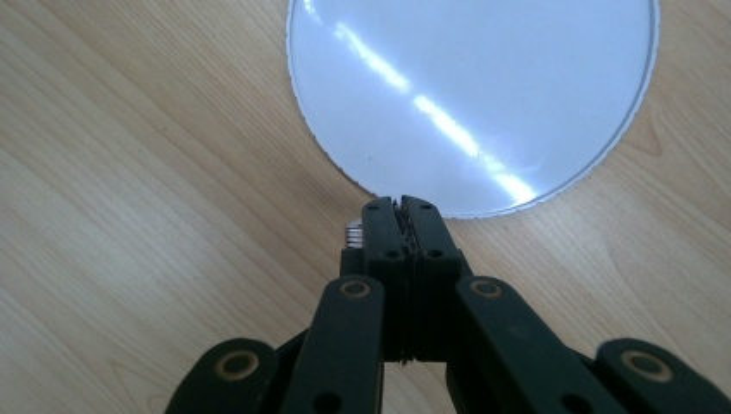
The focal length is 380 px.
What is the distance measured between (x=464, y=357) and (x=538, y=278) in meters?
0.143

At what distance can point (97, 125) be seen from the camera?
0.657 feet

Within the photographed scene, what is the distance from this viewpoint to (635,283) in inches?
7.54

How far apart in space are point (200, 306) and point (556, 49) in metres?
0.224

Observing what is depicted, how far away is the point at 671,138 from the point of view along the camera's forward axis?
7.25 inches

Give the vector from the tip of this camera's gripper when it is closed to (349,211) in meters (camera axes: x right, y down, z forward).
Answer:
(-0.017, -0.004, 0.084)

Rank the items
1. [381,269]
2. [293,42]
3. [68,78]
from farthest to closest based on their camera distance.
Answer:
[68,78], [293,42], [381,269]

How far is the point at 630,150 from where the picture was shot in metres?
0.186

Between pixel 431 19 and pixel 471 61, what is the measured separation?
2.8 centimetres

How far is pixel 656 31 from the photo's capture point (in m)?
0.170

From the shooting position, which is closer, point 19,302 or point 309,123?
point 309,123

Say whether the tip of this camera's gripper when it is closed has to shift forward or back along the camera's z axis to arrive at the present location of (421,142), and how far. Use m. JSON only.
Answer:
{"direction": "forward", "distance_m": 0.069}

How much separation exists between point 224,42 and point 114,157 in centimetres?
8.7

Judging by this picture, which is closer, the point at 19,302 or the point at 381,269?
the point at 381,269

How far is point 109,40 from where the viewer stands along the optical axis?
19.6cm

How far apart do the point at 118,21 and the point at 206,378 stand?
0.215m

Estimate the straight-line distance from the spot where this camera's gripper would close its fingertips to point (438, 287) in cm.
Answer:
3.4

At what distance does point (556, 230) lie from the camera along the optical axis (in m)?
0.191

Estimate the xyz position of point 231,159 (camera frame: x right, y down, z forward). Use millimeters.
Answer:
(-70, -25, 198)

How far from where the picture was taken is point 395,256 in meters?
0.084

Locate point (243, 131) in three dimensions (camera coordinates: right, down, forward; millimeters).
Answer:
(-63, -39, 196)

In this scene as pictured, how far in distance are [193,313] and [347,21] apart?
0.173m

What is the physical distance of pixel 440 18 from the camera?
0.179m

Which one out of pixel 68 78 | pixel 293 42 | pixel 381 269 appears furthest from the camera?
pixel 68 78

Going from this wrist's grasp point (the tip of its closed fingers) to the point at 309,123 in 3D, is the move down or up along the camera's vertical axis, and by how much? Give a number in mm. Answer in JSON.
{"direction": "up", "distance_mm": 46}

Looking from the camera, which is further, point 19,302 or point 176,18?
point 19,302

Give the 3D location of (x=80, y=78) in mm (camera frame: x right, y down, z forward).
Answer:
(-152, -68, 198)
